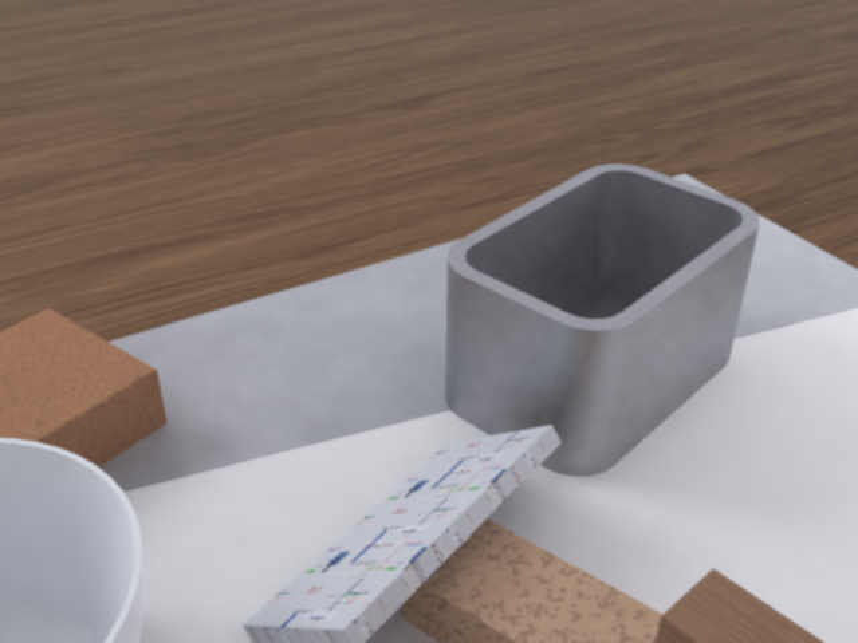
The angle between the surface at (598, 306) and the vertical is 90°.
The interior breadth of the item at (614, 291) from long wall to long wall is 9 centimeters.
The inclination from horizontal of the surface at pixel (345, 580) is 36°.
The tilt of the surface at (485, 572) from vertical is 90°.
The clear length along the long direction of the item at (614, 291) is 14 centimeters.
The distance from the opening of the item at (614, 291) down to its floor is 8 centimeters.
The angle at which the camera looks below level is 35°.
